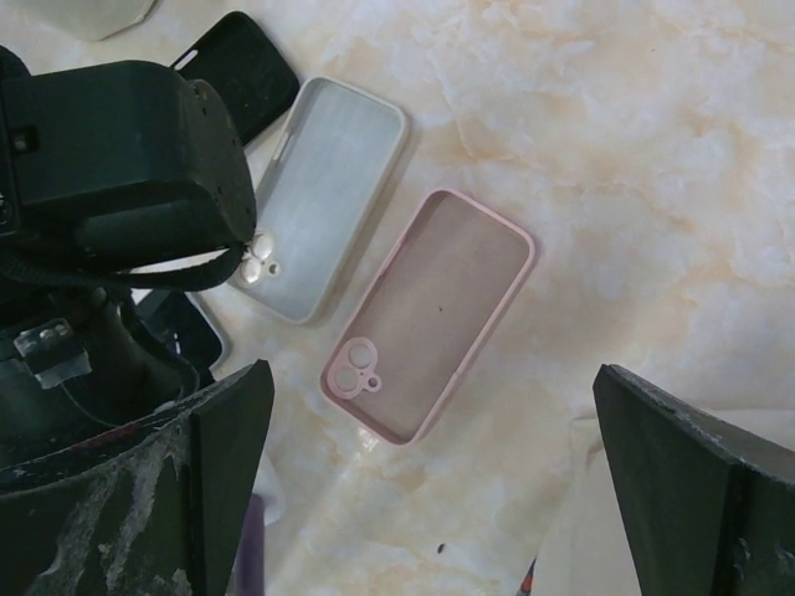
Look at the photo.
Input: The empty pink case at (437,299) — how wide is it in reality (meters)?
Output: About 0.080 m.
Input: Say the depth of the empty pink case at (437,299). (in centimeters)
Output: About 33.2 cm.
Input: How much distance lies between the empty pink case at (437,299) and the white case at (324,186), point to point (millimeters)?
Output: About 105 mm.
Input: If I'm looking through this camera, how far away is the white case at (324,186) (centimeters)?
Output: About 34.8 cm.
